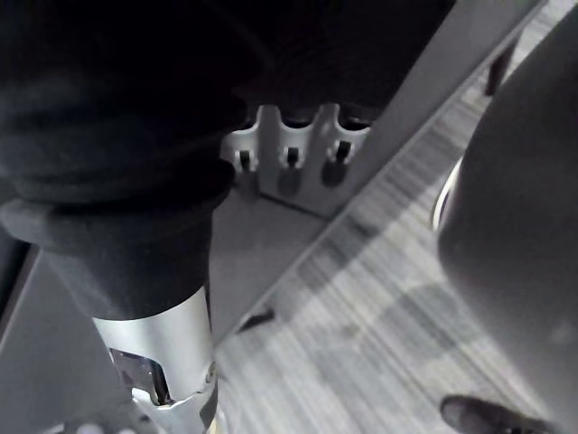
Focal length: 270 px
Q1. What's the range from the camera to the spot at pixel (275, 412), in centimetres?
A1. 75.1

Q2. How far away from the viewer does the spot at pixel (452, 400) sit, in centimetres?
A2. 52.4

Q3. distance from camera to the spot at pixel (18, 151), in centimetres?
A3. 4.7

Q4. the spot at pixel (312, 286) or the spot at pixel (406, 349) nearer to camera
A4. spot at pixel (406, 349)

Q5. Camera-to-spot at pixel (454, 406) range, in centimetres?
A5. 52.1

